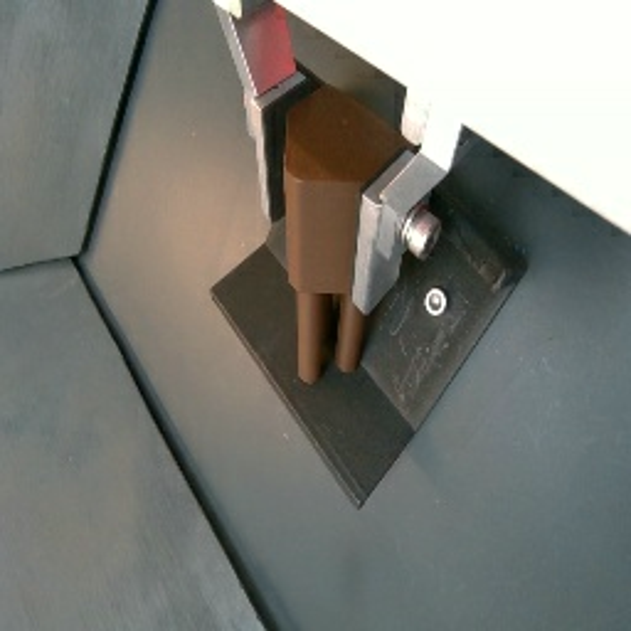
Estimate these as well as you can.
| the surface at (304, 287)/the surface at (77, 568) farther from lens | surface at (77, 568) |
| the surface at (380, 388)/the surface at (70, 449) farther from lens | surface at (70, 449) |
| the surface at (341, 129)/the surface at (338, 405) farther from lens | surface at (338, 405) |
